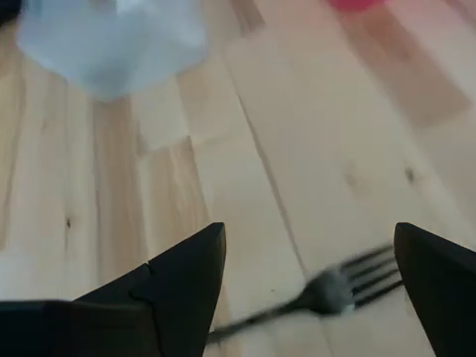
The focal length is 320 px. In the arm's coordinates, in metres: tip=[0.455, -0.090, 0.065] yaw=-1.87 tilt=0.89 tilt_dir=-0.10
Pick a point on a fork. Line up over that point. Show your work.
Fork: pixel (332, 292)
Where the gripper would land: (332, 280)
Offset right in the picture ≈ 0.000 m
Offset up in the picture ≈ -0.006 m
Picture right, in the arm's axes = (cos(yaw), sin(yaw)) = (cos(-1.87), sin(-1.87)) = (-0.295, -0.956)
Picture up, in the arm's axes = (-sin(yaw), cos(yaw)) = (0.956, -0.295)
Move = offset right × picture right + offset up × picture up = 0.000 × (-0.295, -0.956) + (-0.006) × (0.956, -0.295) = (-0.006, 0.002) m
Target = tip + move = (0.455, -0.090) + (-0.006, 0.002) = (0.449, -0.088) m
Length of the move = √((-0.006)² + 0.002²) = 0.006 m
Already lined up (within 0.02 m)? 0.006 < 0.02, so yes
